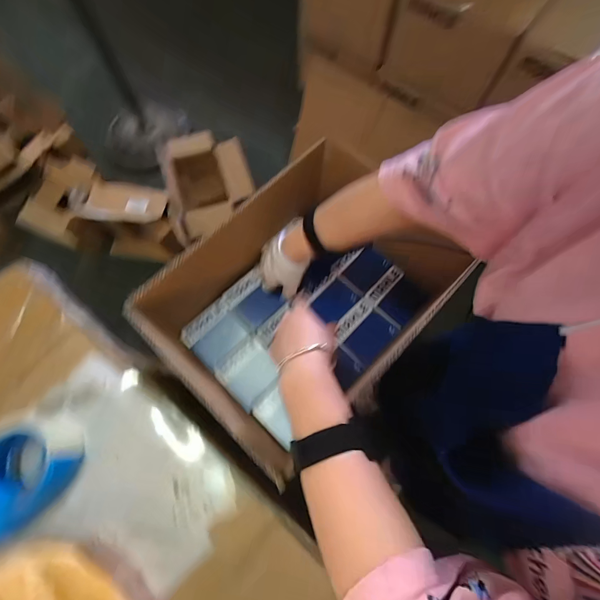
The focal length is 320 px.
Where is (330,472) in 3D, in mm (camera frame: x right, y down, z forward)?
(23, 130, 241)

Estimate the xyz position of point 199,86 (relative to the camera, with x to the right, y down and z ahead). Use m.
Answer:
(-0.419, -0.888, 1.327)

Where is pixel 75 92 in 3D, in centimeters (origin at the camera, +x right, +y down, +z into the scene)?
(-88.7, -82.1, 126.1)

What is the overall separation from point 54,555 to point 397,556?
15.21 inches

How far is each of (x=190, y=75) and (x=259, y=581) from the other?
1.582 metres

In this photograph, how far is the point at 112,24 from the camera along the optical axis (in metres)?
1.079

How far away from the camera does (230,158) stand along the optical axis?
1253 millimetres

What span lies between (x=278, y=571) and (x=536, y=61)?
1.109 meters

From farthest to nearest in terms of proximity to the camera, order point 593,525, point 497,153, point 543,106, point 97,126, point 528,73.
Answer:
point 97,126, point 528,73, point 497,153, point 543,106, point 593,525

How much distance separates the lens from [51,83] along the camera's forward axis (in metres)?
1.220

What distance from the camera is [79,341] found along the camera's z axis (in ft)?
1.574

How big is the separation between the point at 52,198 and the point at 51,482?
127.0 cm

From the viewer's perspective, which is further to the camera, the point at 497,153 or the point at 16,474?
the point at 16,474

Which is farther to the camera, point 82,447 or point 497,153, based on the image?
point 82,447

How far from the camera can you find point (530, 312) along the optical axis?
0.789 ft

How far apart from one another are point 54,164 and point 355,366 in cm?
137.7

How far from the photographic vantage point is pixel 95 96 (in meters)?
1.294

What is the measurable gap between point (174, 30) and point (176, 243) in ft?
2.371

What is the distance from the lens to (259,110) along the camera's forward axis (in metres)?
1.448

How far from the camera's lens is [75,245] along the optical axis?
3.977 ft

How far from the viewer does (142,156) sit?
146.4 centimetres

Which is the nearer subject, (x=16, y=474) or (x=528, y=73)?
(x=16, y=474)

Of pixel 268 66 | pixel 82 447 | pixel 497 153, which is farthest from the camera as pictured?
pixel 268 66
